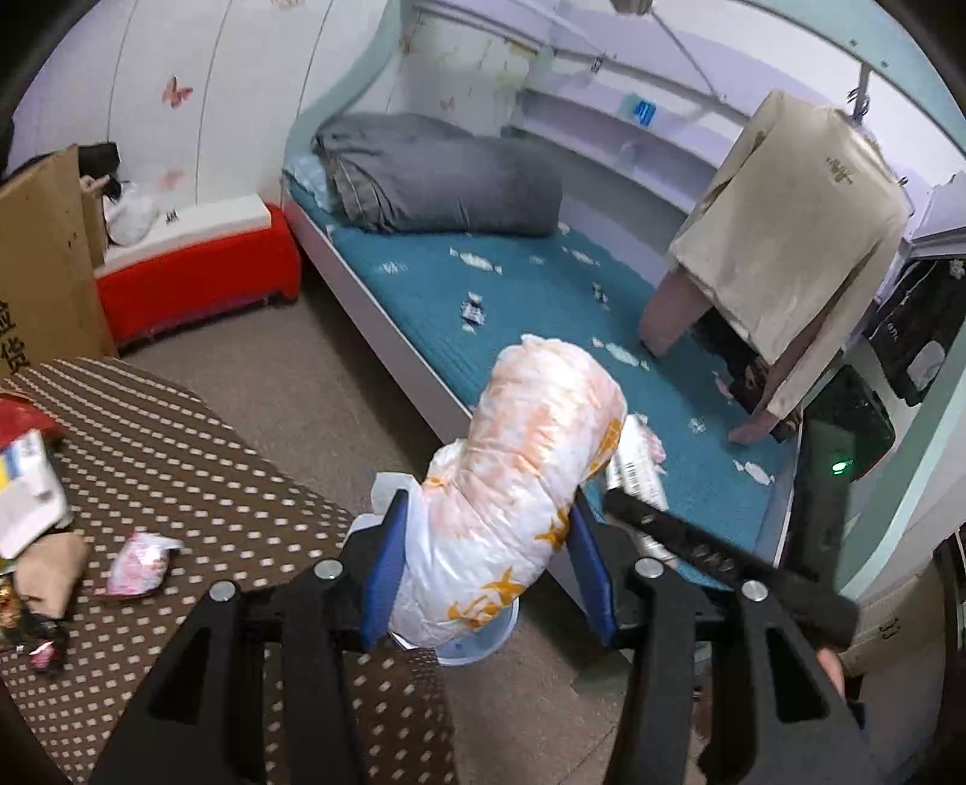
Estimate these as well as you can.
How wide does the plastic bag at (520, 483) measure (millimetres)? 48 mm
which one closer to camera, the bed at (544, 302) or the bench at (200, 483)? the bench
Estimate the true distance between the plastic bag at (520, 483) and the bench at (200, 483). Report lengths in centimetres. 18.5 cm
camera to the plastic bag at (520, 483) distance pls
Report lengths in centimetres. 10.0 cm
